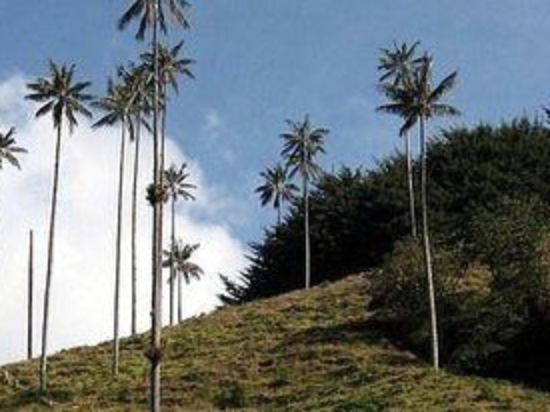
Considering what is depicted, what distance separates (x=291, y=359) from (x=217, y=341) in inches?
399

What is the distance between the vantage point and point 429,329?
69.0 meters

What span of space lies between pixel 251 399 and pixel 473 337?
14.6 meters

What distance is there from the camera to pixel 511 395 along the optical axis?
56.1 metres

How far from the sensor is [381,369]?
63.9 meters

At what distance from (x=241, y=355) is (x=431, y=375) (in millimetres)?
16631

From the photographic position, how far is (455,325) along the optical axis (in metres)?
67.9

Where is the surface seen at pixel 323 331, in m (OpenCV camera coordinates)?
(3.55, 9.25, 75.12)

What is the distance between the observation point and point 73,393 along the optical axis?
67.8m

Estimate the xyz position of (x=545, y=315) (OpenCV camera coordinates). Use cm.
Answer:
(1736, 704, 6591)

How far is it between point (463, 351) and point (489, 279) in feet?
48.3

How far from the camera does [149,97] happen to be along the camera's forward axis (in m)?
66.0

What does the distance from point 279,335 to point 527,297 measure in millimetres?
19658

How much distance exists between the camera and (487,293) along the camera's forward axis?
7063 cm

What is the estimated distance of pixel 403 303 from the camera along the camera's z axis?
71.1 m

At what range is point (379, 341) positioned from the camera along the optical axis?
7051 cm

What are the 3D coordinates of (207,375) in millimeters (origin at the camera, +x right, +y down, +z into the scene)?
(-4656, 11566, 69099)
